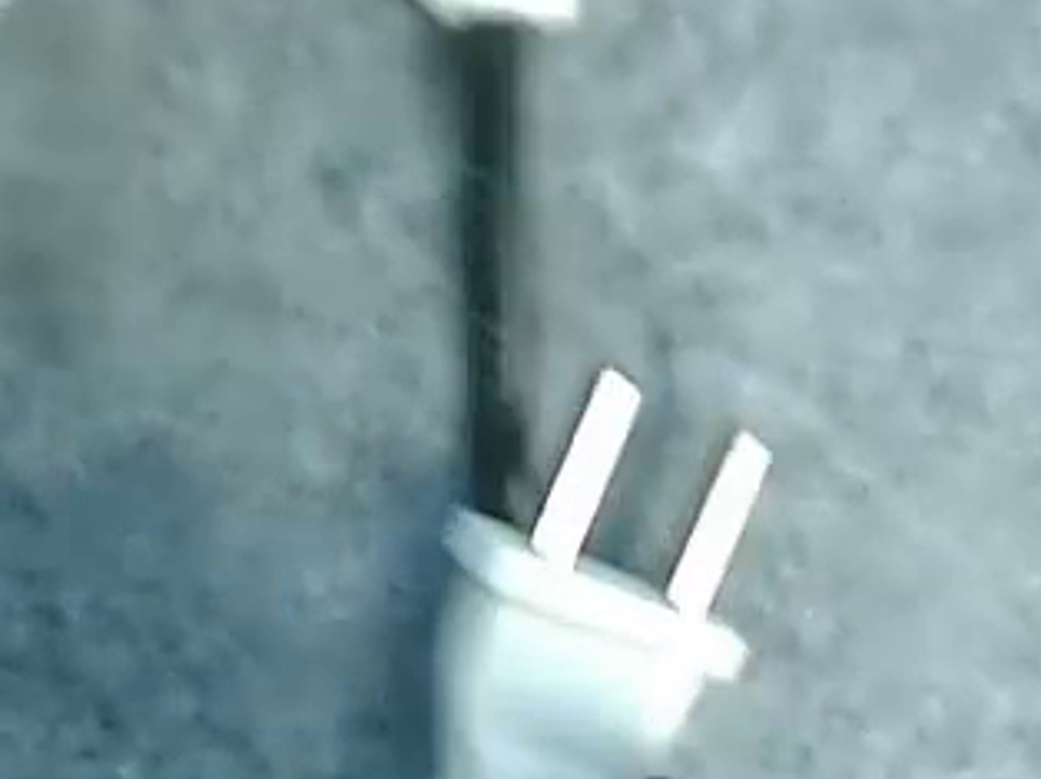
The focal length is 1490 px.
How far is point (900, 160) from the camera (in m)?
0.128
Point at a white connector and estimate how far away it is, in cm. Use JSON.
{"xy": [575, 667], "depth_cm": 12.6}
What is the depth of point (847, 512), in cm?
13.2
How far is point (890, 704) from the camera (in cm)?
13.4
